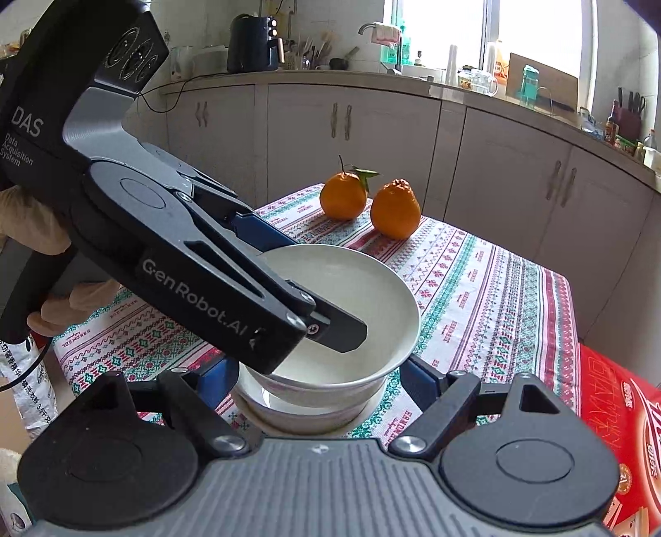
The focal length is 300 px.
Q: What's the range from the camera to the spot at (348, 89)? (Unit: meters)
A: 0.981 meters
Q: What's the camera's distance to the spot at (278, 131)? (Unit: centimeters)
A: 123.6 centimeters
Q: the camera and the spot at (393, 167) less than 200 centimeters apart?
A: yes
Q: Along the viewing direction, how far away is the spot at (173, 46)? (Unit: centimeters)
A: 130.5 centimeters
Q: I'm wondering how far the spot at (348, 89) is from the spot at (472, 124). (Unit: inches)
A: 18.6 inches
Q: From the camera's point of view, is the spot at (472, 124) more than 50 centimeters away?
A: yes
